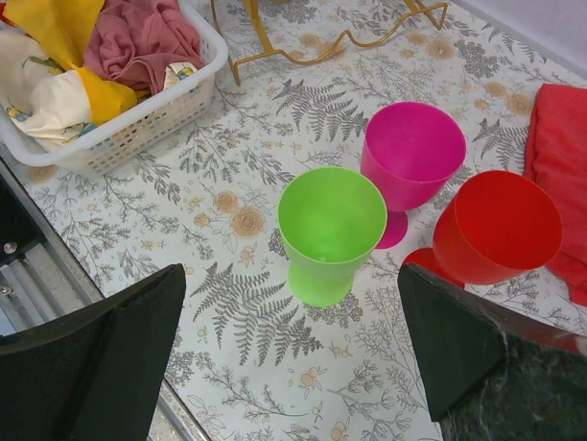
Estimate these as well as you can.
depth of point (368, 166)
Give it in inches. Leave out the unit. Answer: 12.8
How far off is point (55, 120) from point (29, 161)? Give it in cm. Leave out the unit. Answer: 5.6
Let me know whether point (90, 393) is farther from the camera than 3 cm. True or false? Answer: true
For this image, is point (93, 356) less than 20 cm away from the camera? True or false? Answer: true
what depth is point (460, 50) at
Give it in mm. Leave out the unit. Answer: 587
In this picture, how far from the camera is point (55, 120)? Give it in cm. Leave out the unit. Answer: 40.6
